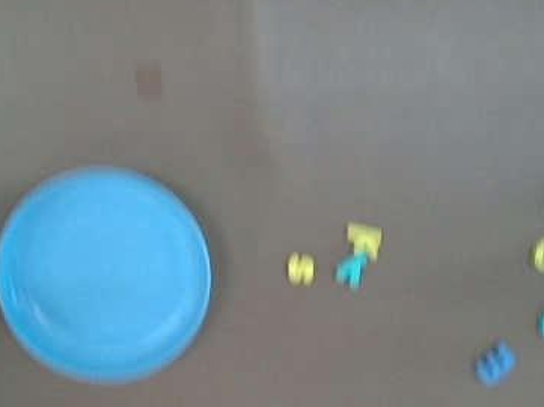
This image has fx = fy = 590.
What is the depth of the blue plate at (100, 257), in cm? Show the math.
True size ≈ 20.5 cm
Edge pixels: (103, 168), (103, 382)
Size in the image = 382 − 168 = 214 px
Depth = focal length × true size / size in the image = 590 × 20.5 / 214 = 56.5 cm
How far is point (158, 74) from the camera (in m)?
0.536
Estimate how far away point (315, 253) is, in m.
0.566
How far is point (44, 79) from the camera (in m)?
0.534
